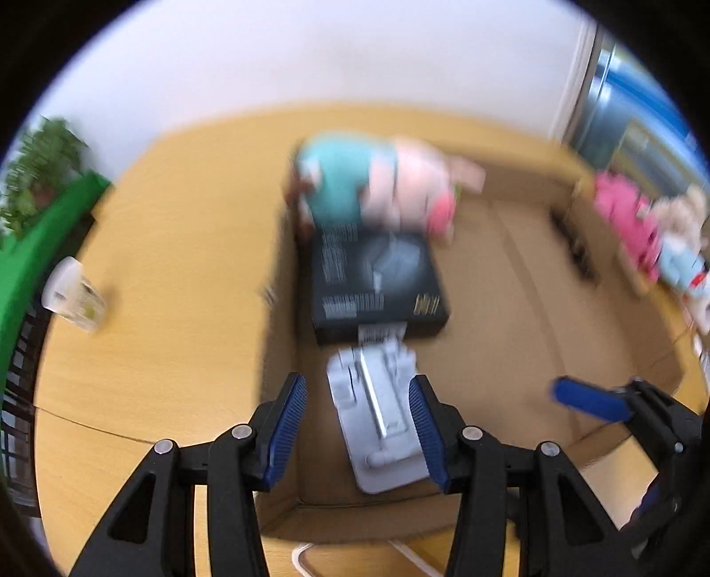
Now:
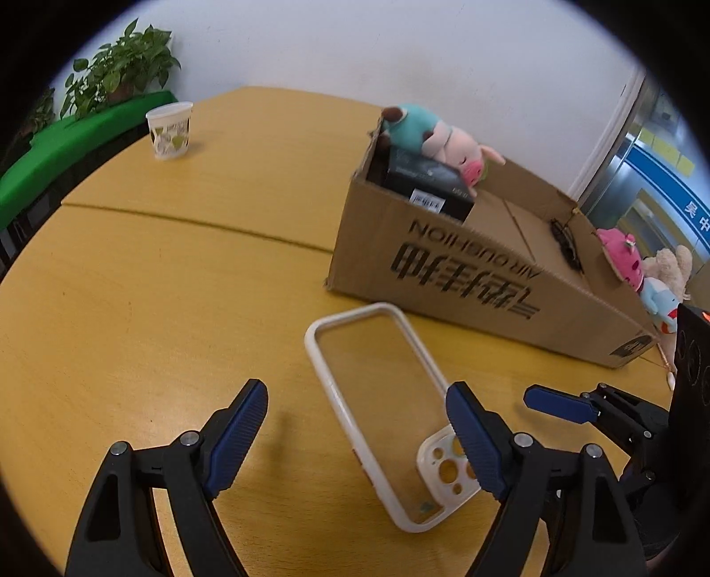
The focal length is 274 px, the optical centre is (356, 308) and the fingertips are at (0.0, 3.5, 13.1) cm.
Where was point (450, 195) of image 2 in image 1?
[412, 320]
